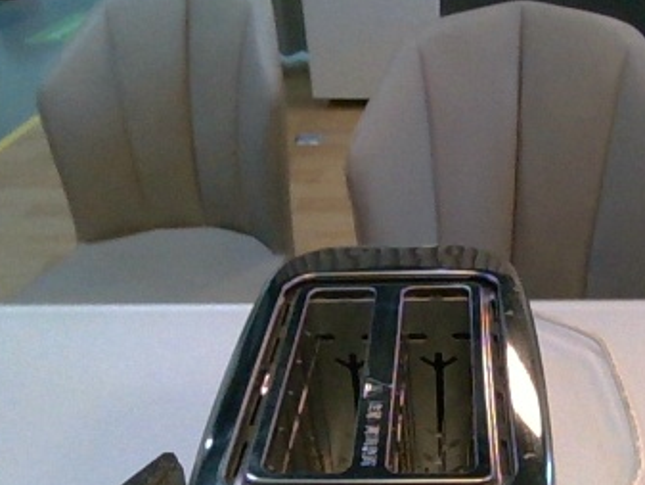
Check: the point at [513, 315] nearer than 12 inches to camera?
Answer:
No.
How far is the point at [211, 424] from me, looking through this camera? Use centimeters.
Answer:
I'd say 34.4 centimeters.
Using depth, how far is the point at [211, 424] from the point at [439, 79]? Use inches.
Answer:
I get 32.8 inches.
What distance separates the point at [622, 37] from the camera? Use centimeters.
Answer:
104.6 centimeters or so.
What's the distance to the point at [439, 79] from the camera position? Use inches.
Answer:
Maybe 42.8 inches.
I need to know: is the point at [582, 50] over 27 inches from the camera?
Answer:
Yes.
